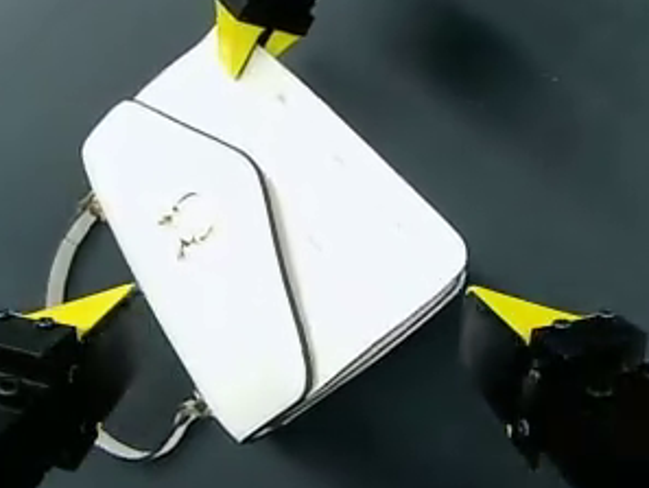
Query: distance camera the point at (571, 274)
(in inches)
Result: It's 8.8in away.
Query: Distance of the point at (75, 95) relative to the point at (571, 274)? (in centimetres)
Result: 38.7cm or so.
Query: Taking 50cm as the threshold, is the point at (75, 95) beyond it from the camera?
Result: No.
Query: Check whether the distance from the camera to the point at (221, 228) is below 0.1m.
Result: No.
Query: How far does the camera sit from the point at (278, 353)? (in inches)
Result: I'd estimate 7.5in.
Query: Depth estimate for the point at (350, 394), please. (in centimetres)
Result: The point at (350, 394) sits about 23.6cm away.
